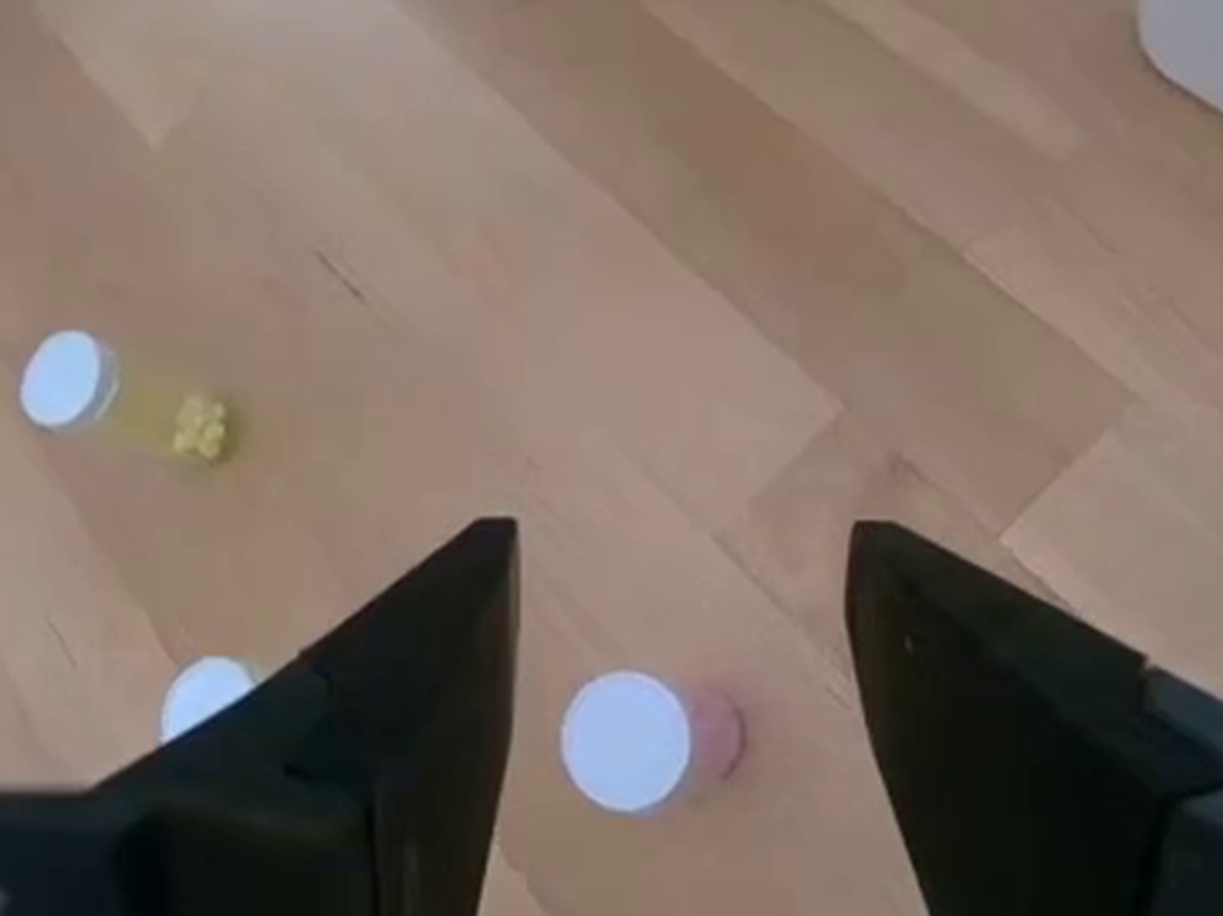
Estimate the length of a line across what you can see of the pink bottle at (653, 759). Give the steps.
True size ≈ 2.6 cm
Opposite edges: (653, 674), (653, 812)
Size in pixels = 812 - 674 = 138 px
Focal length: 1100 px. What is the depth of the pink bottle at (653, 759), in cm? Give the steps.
Depth = focal length * true size / size in pixels = 1100 * 2.6 / 138 = 20.7 cm
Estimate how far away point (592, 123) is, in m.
0.33
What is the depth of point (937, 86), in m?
0.29
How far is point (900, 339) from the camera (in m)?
0.28
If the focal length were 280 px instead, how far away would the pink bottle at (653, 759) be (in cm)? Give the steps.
Depth = focal length * true size / size in pixels = 280 * 2.6 / 138 = 5.3 cm
